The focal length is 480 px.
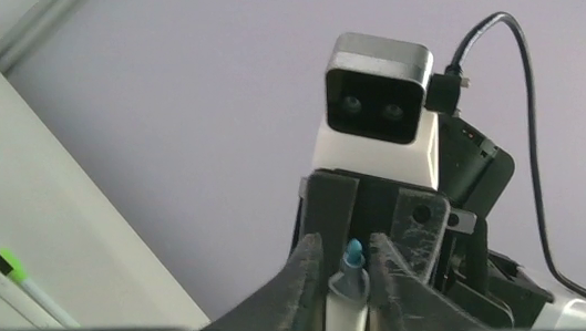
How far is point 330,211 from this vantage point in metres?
0.194

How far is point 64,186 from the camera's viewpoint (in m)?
0.641

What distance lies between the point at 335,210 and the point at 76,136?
66.9 cm

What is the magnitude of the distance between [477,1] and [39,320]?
2.108 feet

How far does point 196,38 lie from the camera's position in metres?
0.732

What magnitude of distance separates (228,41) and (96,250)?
342 mm

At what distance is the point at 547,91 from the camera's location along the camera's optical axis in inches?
24.83

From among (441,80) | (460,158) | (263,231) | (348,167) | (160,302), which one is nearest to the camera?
(441,80)

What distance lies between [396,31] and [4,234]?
53.0cm

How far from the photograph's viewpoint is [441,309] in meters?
0.085

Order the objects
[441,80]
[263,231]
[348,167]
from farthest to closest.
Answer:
[263,231], [348,167], [441,80]

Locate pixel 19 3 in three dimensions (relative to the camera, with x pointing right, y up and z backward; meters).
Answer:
(-0.377, 0.224, -0.723)

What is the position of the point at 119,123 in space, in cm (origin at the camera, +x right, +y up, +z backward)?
(-25.8, 6.2, -75.5)

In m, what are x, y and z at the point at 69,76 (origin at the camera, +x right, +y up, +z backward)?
(-0.334, 0.133, -0.771)

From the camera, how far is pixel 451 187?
26.6cm

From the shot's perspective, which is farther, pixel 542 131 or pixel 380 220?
pixel 542 131

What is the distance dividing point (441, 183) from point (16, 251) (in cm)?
42.6

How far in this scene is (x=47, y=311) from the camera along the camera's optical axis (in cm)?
45.9

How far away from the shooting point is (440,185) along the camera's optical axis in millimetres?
265

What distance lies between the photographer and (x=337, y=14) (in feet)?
2.268

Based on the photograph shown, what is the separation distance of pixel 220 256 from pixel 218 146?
0.163m

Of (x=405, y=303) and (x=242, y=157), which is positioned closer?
(x=405, y=303)
